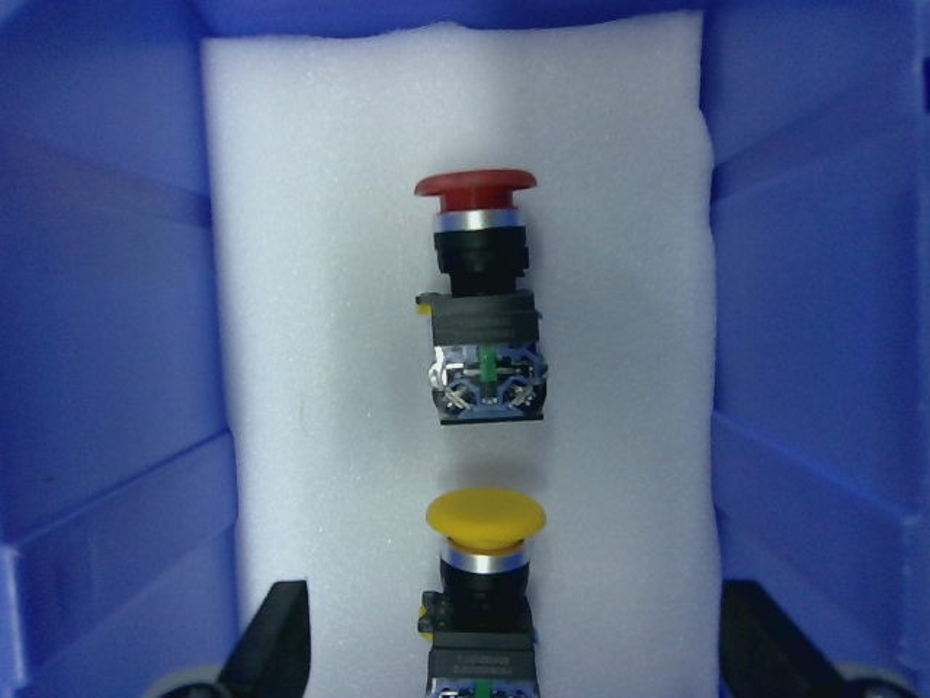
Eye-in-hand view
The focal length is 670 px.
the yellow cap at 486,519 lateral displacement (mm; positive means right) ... -7
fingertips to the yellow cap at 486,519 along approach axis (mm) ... 51
